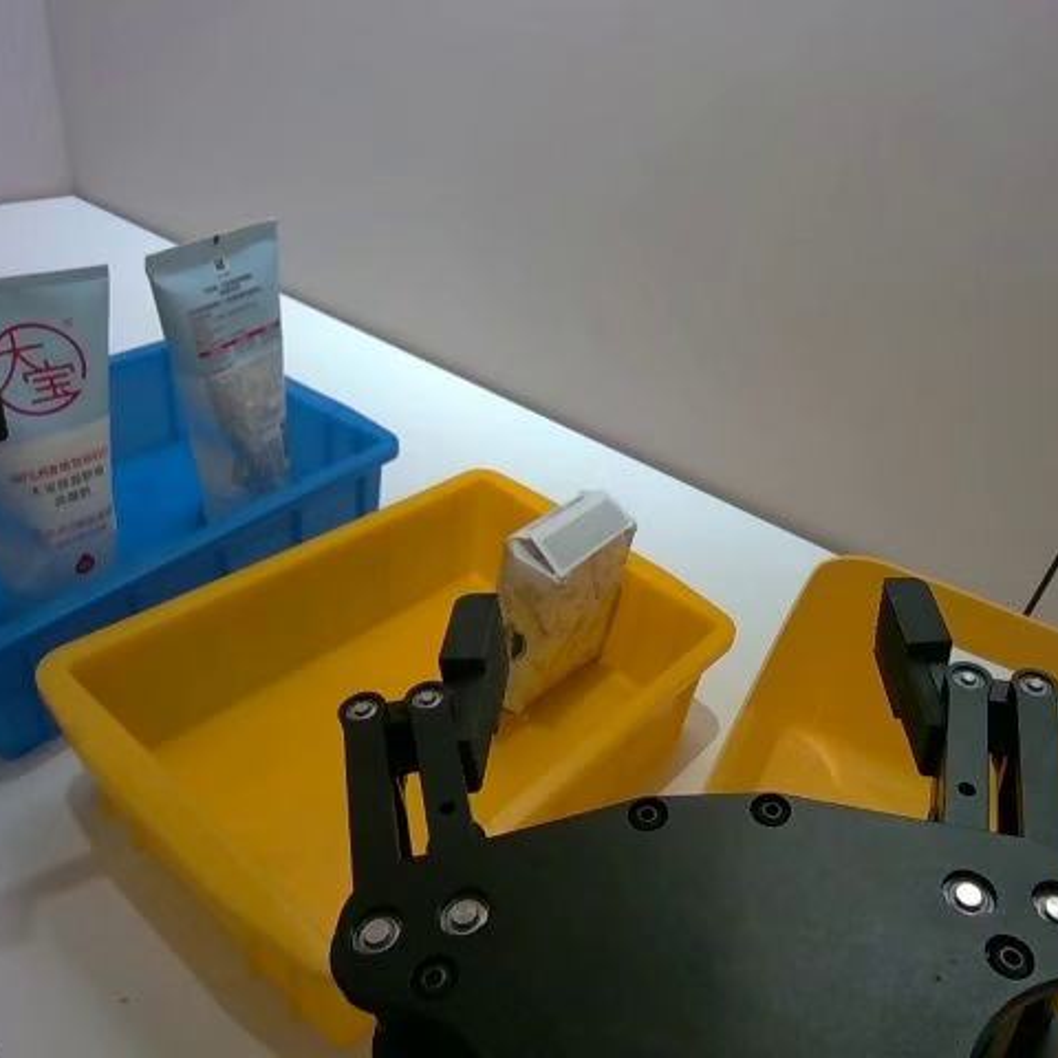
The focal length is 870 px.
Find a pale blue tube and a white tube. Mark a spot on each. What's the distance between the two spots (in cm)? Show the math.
Pale blue tube: pixel (42, 419), depth ≈ 35.6 cm
White tube: pixel (228, 364), depth ≈ 43.1 cm
Difference across the image ≈ 5.5 cm
Depth difference = 43.1 - 35.6 = 7.5 cm
Straight-line distance = √(difference across the image² + depth difference²) = √(5.5² + 7.5²) = 9.3 cm
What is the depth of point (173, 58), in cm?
72.4
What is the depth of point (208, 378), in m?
0.427
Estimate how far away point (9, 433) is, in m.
0.349
